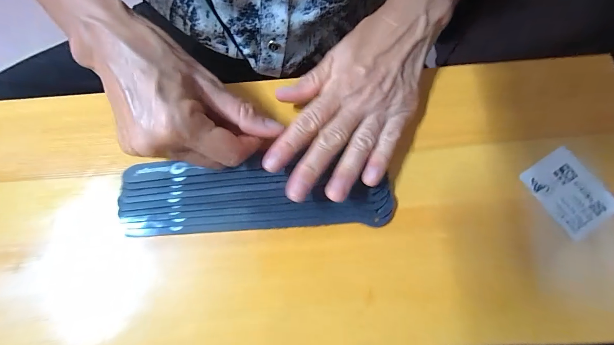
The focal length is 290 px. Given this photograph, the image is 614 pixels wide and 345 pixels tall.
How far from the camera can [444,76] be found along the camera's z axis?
25.2 cm

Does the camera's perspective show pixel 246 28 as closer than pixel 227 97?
No

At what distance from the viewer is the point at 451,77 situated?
0.25m

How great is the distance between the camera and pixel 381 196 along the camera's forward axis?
21.6 cm

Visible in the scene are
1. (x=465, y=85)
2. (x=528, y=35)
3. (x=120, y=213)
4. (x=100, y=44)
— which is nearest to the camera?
(x=100, y=44)

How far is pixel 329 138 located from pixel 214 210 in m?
0.10

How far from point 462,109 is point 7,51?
8.534 ft

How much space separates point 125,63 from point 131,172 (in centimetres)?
8.8

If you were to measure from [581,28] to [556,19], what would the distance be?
0.149 feet

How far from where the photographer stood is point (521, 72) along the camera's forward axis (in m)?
0.26

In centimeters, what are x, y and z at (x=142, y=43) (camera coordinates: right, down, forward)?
(-10.1, -8.0, 17.8)

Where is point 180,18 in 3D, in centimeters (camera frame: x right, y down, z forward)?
(-13.1, -16.1, 30.1)

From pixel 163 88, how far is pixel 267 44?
13.2 cm

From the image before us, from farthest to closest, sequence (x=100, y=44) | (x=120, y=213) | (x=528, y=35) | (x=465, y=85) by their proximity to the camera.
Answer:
(x=528, y=35) → (x=465, y=85) → (x=120, y=213) → (x=100, y=44)

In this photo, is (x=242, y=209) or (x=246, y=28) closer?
(x=242, y=209)

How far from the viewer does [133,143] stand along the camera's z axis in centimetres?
17.9

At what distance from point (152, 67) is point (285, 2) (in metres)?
0.13

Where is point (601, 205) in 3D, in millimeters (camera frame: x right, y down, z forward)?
(228, 26, 224)

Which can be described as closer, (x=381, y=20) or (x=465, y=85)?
(x=381, y=20)

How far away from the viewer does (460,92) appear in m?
0.25

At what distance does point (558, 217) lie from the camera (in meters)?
0.22

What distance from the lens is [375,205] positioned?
21.8cm

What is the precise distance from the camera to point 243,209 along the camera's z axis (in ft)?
0.71
